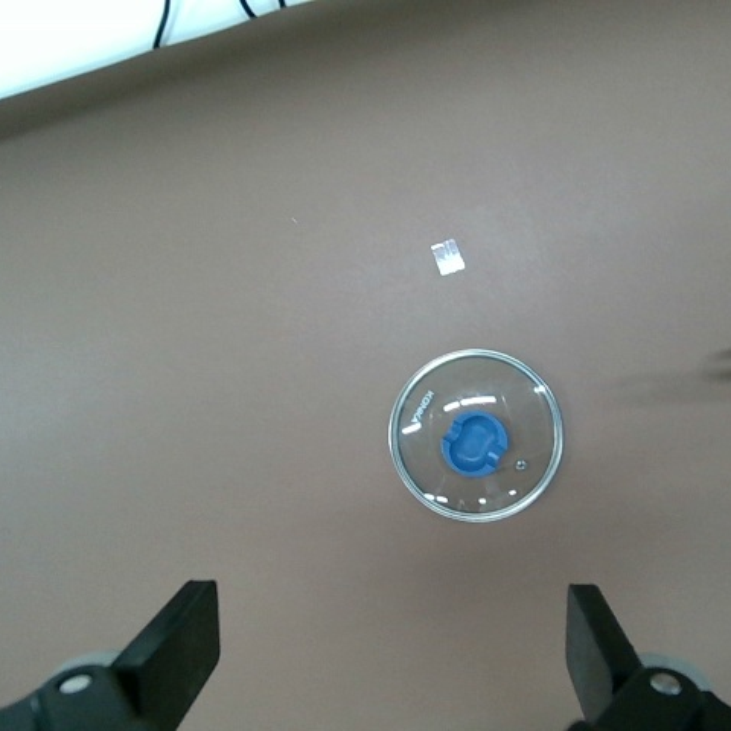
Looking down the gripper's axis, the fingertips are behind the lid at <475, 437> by 38.9 cm.
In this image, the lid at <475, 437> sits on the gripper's right.
